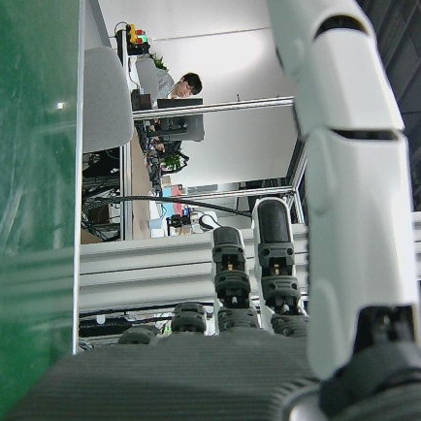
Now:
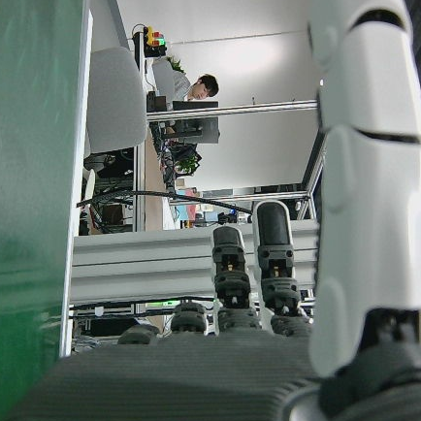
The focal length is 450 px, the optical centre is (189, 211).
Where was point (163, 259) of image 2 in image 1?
[163, 265]
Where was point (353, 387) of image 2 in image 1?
on the gripper
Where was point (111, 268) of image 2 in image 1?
[111, 276]
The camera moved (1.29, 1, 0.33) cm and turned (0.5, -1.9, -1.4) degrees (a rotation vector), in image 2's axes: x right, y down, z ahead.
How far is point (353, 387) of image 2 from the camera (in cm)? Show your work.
Match in image 1: it moves with the camera, so can't triangulate
Depth by eye ≈ 6.5 cm
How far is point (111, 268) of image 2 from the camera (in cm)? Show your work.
Match in image 1: (111, 276)
Lens distortion: small
Corrected for the turn = (111, 276) rotated by (-0.5, 1.9, 1.4) degrees = (125, 278)
Parallax in x = 125 - 111 = 14 px
Pixels from centre = 125 - 189 = -64 px
Depth = (focal length × move right - pixels from centre × move ahead) / parallax = (450 × 1.29 - (-64) × 0.33) / 14 = (580.5 - (-21.12)) / 14 = 601.62 / 14 = 43.0 cm
